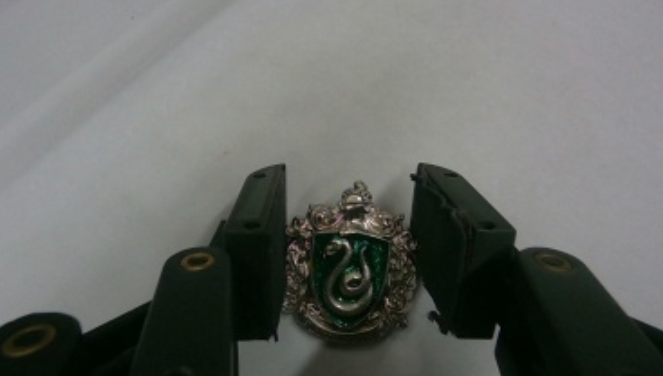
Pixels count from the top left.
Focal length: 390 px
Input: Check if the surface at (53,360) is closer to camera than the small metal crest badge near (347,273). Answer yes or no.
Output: yes
